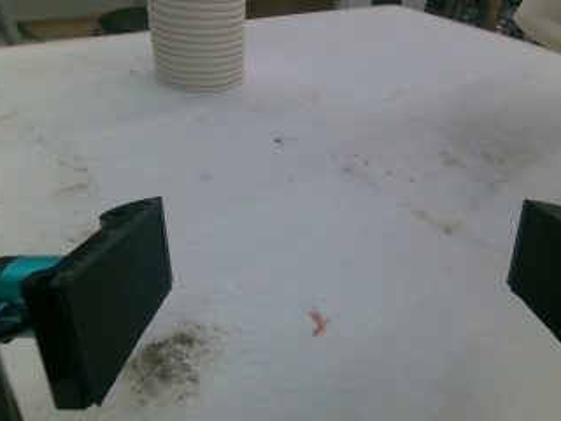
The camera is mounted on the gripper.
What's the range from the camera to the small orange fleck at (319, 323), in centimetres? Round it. Approx. 15 cm.
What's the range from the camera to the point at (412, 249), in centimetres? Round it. Approx. 18 cm.
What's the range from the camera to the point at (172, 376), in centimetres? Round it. Approx. 13 cm.
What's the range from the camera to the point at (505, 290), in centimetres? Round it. Approx. 16 cm.
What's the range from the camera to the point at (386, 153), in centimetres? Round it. Approx. 25 cm.
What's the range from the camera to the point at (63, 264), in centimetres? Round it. Approx. 7 cm.
